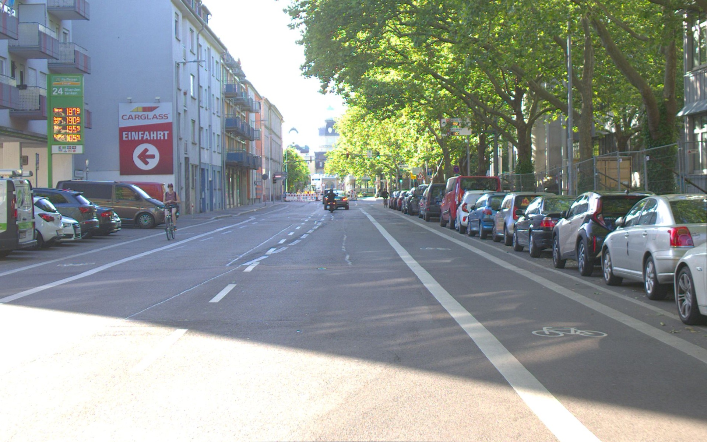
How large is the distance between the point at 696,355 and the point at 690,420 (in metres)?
3.23

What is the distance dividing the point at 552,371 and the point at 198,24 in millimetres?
69238

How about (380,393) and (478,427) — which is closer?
(478,427)

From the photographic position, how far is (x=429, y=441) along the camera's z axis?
7861 millimetres

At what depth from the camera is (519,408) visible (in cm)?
907

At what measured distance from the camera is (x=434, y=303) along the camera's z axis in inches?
667

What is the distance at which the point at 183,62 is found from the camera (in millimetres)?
71003

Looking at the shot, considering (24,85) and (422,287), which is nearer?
(422,287)

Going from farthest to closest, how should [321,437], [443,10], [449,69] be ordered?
1. [449,69]
2. [443,10]
3. [321,437]

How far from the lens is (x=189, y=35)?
74057 millimetres

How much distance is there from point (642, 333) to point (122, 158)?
196 feet

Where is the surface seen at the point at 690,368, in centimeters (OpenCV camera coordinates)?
(298, 133, 1106)

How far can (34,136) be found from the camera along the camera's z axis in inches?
2269

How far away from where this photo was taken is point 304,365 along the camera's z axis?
440 inches

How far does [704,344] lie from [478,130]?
63346 millimetres

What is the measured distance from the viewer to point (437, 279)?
21.0 meters

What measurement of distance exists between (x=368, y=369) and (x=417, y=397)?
4.47ft

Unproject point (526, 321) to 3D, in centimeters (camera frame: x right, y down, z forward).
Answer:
(205, 122, 1477)

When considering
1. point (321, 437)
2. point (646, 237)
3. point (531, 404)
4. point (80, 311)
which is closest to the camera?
point (321, 437)

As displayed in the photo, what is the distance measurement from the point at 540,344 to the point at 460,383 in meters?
2.66

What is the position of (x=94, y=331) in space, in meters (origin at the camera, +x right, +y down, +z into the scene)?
(-2.77, 1.23, 13.60)

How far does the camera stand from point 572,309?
642 inches

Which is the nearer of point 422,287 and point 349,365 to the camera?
point 349,365
